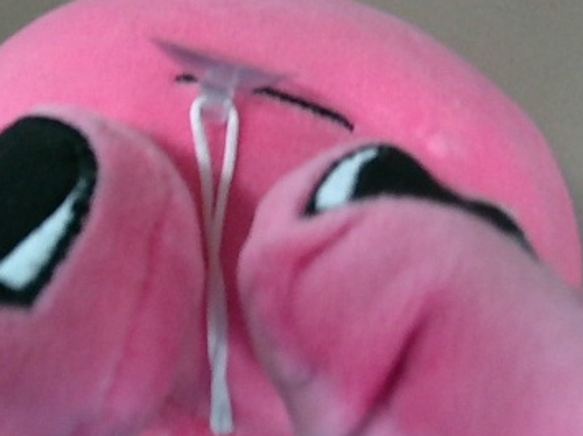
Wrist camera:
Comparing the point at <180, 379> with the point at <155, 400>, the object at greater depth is the point at <180, 379>.
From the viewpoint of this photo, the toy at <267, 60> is 11.8 centimetres away.
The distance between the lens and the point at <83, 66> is 11.8 centimetres.
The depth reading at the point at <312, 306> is 7.4 centimetres.
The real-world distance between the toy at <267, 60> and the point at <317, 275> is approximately 5.7 centimetres.
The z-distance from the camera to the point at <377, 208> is 7.5 centimetres.
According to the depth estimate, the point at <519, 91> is 22.7 centimetres from the camera.
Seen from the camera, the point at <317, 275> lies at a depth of 7.4 centimetres.
